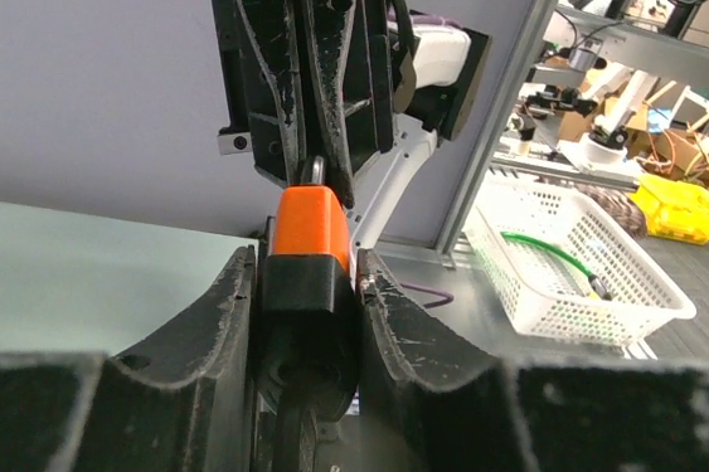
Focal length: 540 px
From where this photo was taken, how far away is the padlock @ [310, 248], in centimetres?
12.2cm.

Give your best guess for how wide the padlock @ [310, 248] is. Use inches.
0.8in.

